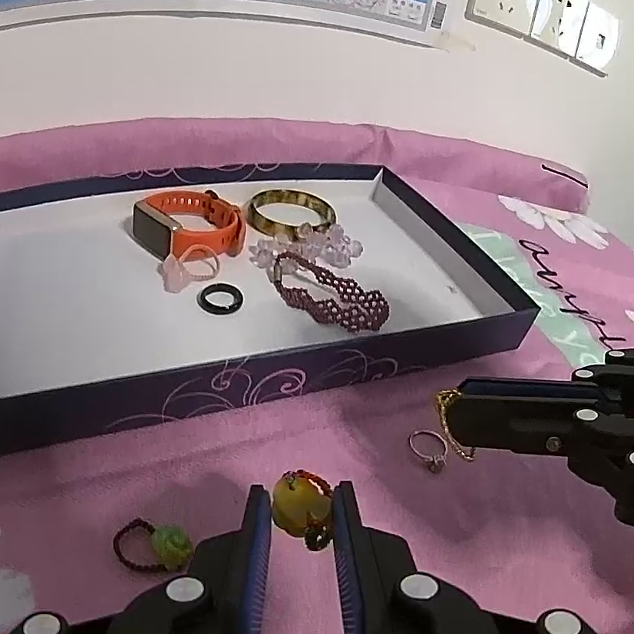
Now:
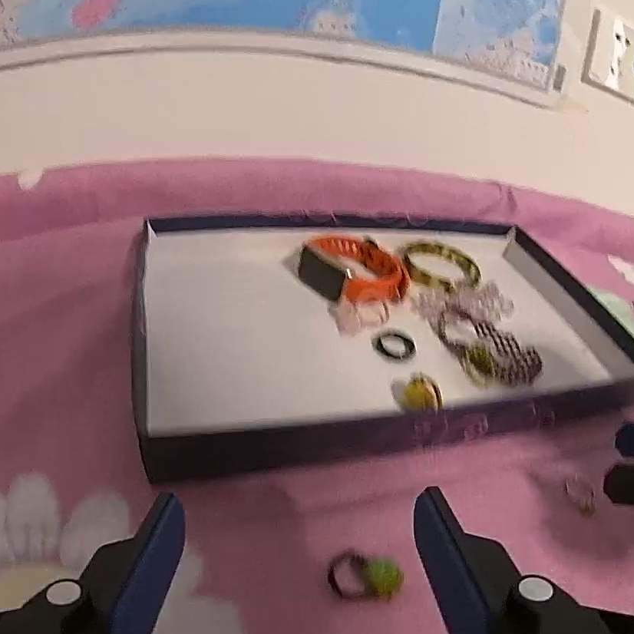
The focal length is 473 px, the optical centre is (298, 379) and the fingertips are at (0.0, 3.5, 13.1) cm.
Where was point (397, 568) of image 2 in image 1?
[185, 535]
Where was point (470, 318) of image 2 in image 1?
[309, 264]
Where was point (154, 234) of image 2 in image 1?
out of view
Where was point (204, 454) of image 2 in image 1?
out of view
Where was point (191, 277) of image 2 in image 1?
[26, 248]
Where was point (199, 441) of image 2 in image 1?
out of view
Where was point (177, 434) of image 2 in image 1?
out of view
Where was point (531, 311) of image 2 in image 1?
[392, 253]
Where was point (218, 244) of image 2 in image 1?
[61, 212]
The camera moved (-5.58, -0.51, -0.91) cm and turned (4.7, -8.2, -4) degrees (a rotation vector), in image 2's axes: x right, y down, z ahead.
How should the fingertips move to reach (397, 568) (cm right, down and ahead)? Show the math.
Match in image 1: (185, 535)
Lens distortion: too large to triangulate
Depth ~ 15.9 cm
Right of the camera ~ 3.6 cm
Down from the camera ~ 6.9 cm
From the fingertips = (right, down, depth) - fingertips = (3.6, 6.9, 15.9) - (0.0, 3.5, 13.1) = (3.6, 3.4, 2.8) cm
Between the fingers? no
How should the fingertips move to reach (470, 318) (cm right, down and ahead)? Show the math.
Match in image 1: (309, 264)
Lens distortion: too large to triangulate
Depth ~ 26.6 cm
Right of the camera ~ 10.3 cm
Down from the camera ~ -3.6 cm
From the fingertips = (right, down, depth) - fingertips = (10.3, -3.6, 26.6) - (0.0, 3.5, 13.1) = (10.3, -7.1, 13.5) cm
Between the fingers? no
